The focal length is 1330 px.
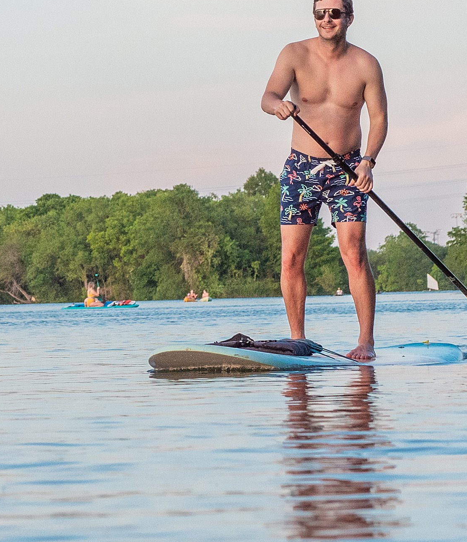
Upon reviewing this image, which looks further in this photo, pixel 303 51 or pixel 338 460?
pixel 303 51

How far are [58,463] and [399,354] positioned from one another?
5.25 m

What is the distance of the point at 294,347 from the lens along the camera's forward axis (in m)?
8.60

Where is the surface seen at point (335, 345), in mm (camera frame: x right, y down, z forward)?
(908, 657, 11811)

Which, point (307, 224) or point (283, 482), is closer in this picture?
point (283, 482)

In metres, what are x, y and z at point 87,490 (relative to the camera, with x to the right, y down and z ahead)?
(-0.42, 0.63, 3.84)

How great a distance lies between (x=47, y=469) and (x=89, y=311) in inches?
1905

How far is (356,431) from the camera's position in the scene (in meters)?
5.03

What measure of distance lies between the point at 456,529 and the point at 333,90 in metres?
5.85

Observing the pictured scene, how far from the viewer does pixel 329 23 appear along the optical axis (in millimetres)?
8643

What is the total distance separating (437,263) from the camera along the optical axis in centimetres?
958

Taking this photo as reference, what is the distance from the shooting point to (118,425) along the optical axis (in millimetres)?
5525

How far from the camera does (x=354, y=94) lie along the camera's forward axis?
8788mm

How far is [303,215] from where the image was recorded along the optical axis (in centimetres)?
893

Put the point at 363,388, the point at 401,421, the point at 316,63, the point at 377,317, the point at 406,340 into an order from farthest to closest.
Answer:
the point at 377,317
the point at 406,340
the point at 316,63
the point at 363,388
the point at 401,421

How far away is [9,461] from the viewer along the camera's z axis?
4499 mm

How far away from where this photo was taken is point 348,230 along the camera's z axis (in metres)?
8.76

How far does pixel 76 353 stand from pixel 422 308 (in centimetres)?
2238

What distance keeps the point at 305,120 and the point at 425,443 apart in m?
4.43

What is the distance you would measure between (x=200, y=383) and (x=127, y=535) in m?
4.42

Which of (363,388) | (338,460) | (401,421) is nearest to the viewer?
(338,460)

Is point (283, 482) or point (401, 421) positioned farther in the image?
point (401, 421)

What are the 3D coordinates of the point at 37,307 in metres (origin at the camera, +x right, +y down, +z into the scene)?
(-10.83, 2.01, 73.02)
